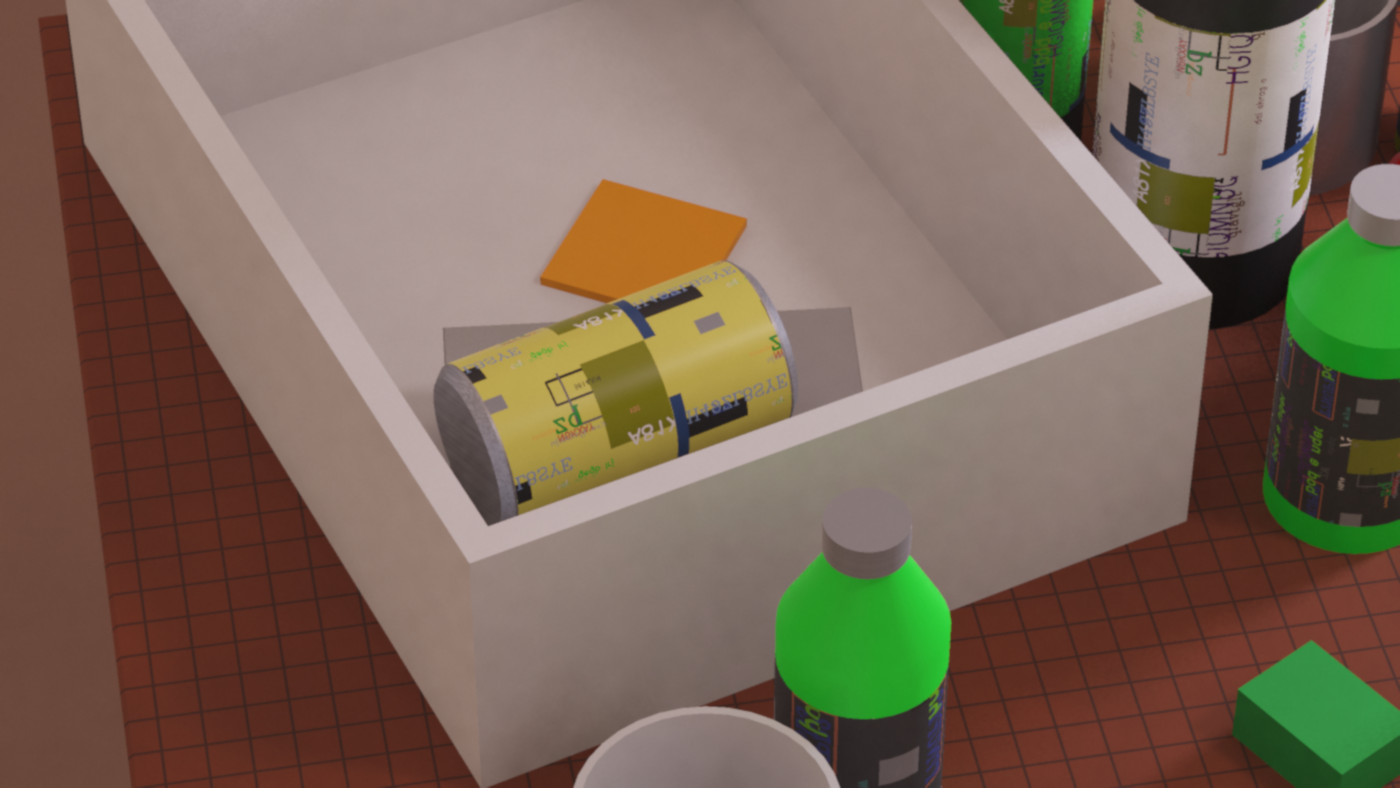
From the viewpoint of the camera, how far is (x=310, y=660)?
162.7 centimetres

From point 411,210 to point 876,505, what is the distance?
40.6cm

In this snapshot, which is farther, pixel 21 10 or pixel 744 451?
pixel 21 10

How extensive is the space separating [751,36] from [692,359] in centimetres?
33.3

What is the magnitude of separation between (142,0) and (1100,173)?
386 millimetres

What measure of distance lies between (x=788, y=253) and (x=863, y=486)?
0.231m

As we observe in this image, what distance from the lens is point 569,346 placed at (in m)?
1.579

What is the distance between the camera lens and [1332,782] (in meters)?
1.562

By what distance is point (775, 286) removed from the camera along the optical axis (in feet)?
5.804

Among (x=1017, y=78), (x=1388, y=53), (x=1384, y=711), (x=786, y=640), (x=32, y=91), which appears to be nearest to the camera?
(x=786, y=640)

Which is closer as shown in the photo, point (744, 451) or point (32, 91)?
point (744, 451)

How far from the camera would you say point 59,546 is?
2719mm

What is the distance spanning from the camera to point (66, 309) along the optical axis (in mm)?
2873

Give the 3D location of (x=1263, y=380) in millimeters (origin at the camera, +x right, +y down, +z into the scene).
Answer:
(225, -5, 1734)

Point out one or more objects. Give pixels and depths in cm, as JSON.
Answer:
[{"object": "tile", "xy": [637, 243], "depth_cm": 178.1}]

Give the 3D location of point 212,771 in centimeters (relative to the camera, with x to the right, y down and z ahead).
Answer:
(-17.8, 13.8, 158.8)

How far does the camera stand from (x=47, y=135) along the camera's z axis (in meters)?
2.997

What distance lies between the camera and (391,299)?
1.764m
